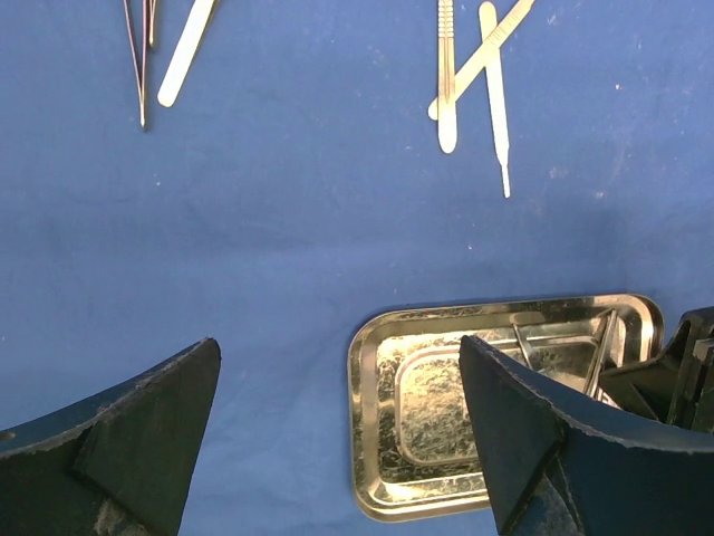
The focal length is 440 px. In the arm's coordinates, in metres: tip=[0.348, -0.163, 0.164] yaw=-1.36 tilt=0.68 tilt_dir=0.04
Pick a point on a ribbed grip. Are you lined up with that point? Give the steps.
Ribbed grip: pixel (444, 22)
Going straight down, the gripper lands at: (319, 270)
Gap right in the image ≈ 0.081 m
Gap up in the image ≈ 0.158 m
Image right, in the arm's axes = (cos(yaw), sin(yaw)) = (cos(-1.36), sin(-1.36)) = (0.209, -0.978)
Image up, in the arm's axes = (-sin(yaw), cos(yaw)) = (0.978, 0.209)
Move = gap right × image right + gap up × image up = 0.081 × (0.209, -0.978) + 0.158 × (0.978, 0.209) = (0.171, -0.046) m
Target = tip + move = (0.348, -0.163) + (0.171, -0.046) = (0.519, -0.209) m
Length of the move = √(0.171² + (-0.046)²) = 0.177 m
Lined up (within 0.02 m)? 0.177 ≥ 0.02, so no
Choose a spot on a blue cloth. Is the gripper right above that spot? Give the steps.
Blue cloth: pixel (288, 206)
Going straight down, the gripper lands at: (319, 270)
Gap right in the image ≈ -0.019 m
Gap up in the image ≈ 0.043 m
Image right, in the arm's axes = (cos(yaw), sin(yaw)) = (cos(-1.36), sin(-1.36)) = (0.209, -0.978)
Image up, in the arm's axes = (-sin(yaw), cos(yaw)) = (0.978, 0.209)
Move = gap right × image right + gap up × image up = -0.019 × (0.209, -0.978) + 0.043 × (0.978, 0.209) = (0.038, 0.028) m
Target = tip + move = (0.348, -0.163) + (0.038, 0.028) = (0.386, -0.135) m
Length of the move = √(0.038² + 0.028²) = 0.047 m
Lined up (within 0.02 m)? 0.047 ≥ 0.02, so no
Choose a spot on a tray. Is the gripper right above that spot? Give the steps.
Tray: pixel (415, 462)
Going straight down, the gripper lands at: (319, 270)
Gap right in the image ≈ 0.071 m
Gap up in the image ≈ -0.150 m
Image right, in the arm's axes = (cos(yaw), sin(yaw)) = (cos(-1.36), sin(-1.36)) = (0.209, -0.978)
Image up, in the arm's axes = (-sin(yaw), cos(yaw)) = (0.978, 0.209)
Move = gap right × image right + gap up × image up = 0.071 × (0.209, -0.978) + (-0.150) × (0.978, 0.209) = (-0.132, -0.101) m
Target = tip + move = (0.348, -0.163) + (-0.132, -0.101) = (0.216, -0.264) m
Length of the move = √((-0.132)² + (-0.101)²) = 0.166 m
Lined up (within 0.02 m)? 0.166 ≥ 0.02, so no
